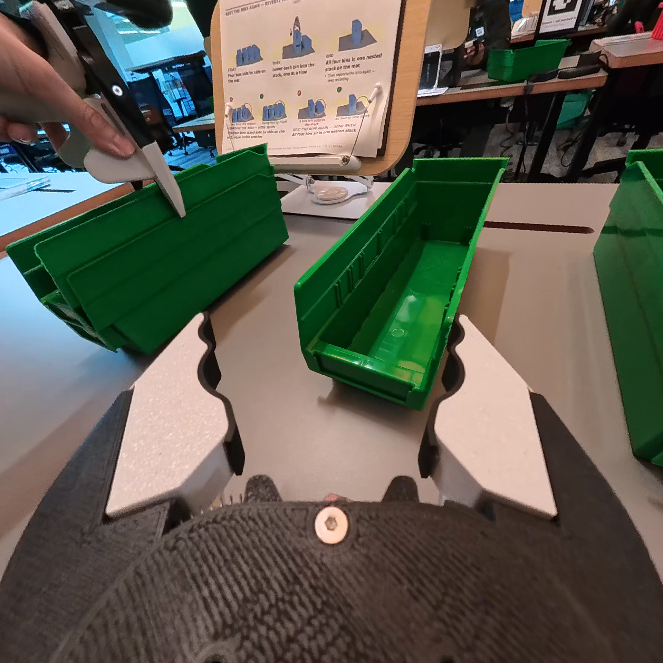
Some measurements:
Which one is farther, camera-wise: the nested bins at column 150, row 265 or the spot at pixel column 338, row 354?

Farther: the nested bins at column 150, row 265

How far is the single green bin at column 394, row 297 from me, looking through this camera?

Somewhere near 12.7 inches.

Between the spot at pixel column 356, row 68 and the spot at pixel column 336, row 156, how far is it?

It's about 4.1 inches.

